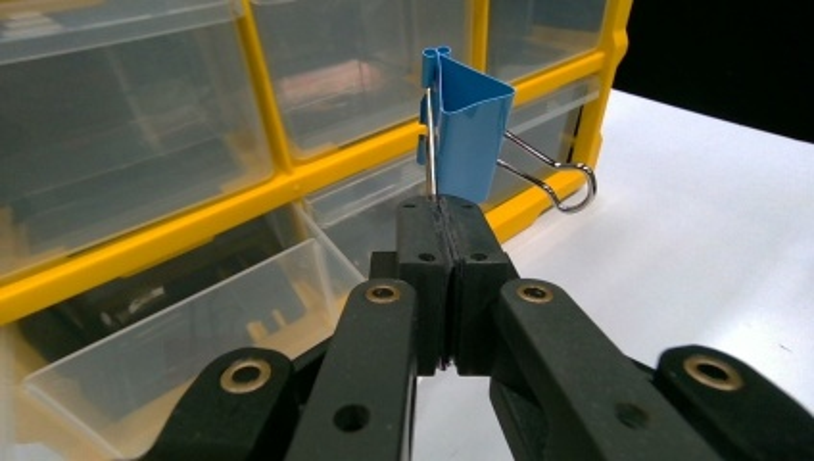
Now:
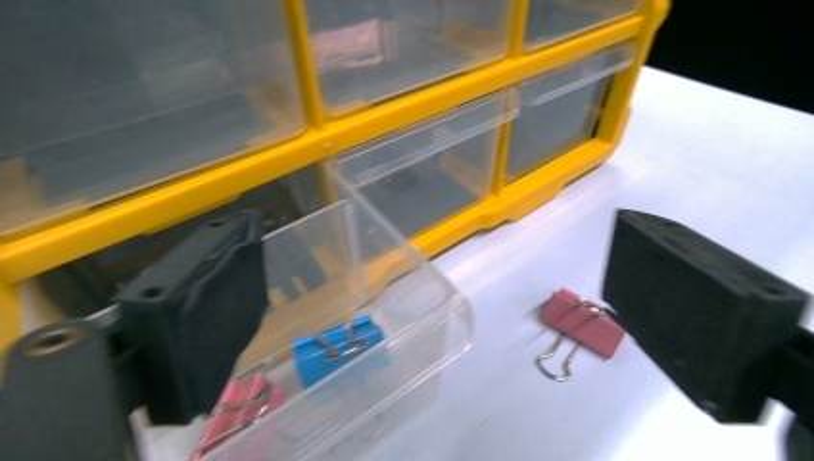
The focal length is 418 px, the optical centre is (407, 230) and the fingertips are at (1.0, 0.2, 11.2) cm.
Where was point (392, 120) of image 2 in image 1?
[359, 161]
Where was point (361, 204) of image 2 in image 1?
[328, 243]
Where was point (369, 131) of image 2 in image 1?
[337, 173]
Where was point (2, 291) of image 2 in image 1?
out of view
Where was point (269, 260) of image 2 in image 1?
[249, 295]
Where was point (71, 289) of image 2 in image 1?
[54, 328]
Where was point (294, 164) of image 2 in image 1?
[264, 206]
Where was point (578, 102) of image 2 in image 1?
[552, 131]
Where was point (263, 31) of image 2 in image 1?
[236, 78]
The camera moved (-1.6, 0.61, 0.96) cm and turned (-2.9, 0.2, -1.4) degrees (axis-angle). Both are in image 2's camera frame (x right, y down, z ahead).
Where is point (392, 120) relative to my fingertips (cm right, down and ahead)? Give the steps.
Same point in image 1: (359, 161)
Lens distortion: small
Corrected for the turn = (359, 161) rotated by (2.9, -0.2, 1.4) degrees = (359, 138)
Parallax in x = 359 - 392 = -33 px
Pixels from centre = 359 - 407 = -48 px
Depth = (focal length * move right - pixels from centre * move ahead) / parallax = (418 * (-1.6) - (-48) * 0.96) / (-33) = (-668.8 - (-46.08)) / (-33) = -622.72 / (-33) = 18.9 cm
Right of the camera = (x - centre x) * depth / focal length = (392 - 407) * 18.9 / 418 = -0.7 cm
Down from the camera = (y - centre y) * depth / focal length = (120 - 230) * 18.9 / 418 = -5.0 cm
Offset = (right, down, depth) - fingertips = (-0.7, -5.0, 18.9) - (1.0, 0.2, 11.2) = (-1.7, -5.2, 7.7) cm
If I closed now, would that point be between the fingertips? no
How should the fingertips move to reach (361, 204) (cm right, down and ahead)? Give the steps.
Same point in image 1: (328, 243)
Lens distortion: small
Corrected for the turn = (328, 243) rotated by (2.9, -0.2, 1.4) degrees = (326, 220)
Parallax in x = 326 - 361 = -35 px
Pixels from centre = 326 - 407 = -81 px
Depth = (focal length * move right - pixels from centre * move ahead) / parallax = (418 * (-1.6) - (-81) * 0.96) / (-35) = (-668.8 - (-77.76)) / (-35) = -591.04 / (-35) = 16.9 cm
Right of the camera = (x - centre x) * depth / focal length = (361 - 407) * 16.9 / 418 = -1.9 cm
Down from the camera = (y - centre y) * depth / focal length = (204 - 230) * 16.9 / 418 = -1.1 cm
Offset = (right, down, depth) - fingertips = (-1.9, -1.1, 16.9) - (1.0, 0.2, 11.2) = (-2.9, -1.3, 5.7) cm
If I closed now, would that point be between the fingertips? no
